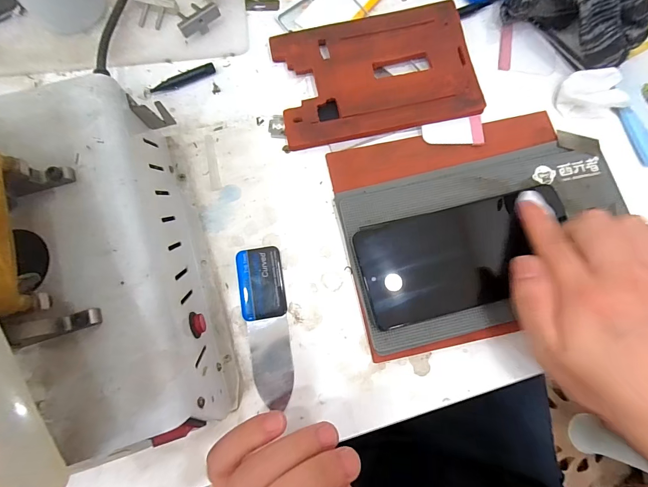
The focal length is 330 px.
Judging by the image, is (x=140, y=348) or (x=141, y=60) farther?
(x=141, y=60)

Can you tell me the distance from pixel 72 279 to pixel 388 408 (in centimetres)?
22.0

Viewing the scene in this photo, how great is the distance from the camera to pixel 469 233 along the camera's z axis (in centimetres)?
26.5

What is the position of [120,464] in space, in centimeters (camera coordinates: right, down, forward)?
(-13.9, 15.0, 22.5)

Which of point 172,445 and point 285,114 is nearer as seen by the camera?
point 172,445

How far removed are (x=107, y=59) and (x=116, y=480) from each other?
0.332 metres

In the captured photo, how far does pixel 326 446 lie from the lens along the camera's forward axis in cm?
17.2

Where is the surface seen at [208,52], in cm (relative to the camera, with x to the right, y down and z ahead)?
(-10.4, -17.3, 29.4)

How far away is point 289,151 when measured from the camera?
0.281 meters

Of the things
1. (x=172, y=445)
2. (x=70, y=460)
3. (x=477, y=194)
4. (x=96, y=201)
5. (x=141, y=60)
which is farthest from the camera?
(x=141, y=60)

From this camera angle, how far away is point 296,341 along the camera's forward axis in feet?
0.826

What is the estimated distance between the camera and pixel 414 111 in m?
0.280

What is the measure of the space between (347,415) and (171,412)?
12.7cm

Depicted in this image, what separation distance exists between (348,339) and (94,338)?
16.3cm

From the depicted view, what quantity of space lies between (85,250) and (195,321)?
0.246 ft

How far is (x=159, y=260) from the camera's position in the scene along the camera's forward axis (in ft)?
0.642

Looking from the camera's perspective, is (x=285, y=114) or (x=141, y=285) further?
(x=285, y=114)

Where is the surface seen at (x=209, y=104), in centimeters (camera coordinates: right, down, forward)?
(-10.0, -12.2, 28.7)

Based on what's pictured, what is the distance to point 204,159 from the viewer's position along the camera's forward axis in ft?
0.909

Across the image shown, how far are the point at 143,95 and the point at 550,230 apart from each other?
1.111 feet

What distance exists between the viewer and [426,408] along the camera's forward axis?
0.799 ft

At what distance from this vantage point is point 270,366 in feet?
0.819

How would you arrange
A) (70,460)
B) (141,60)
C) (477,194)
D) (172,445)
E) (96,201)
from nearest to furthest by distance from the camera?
1. (70,460)
2. (96,201)
3. (172,445)
4. (477,194)
5. (141,60)
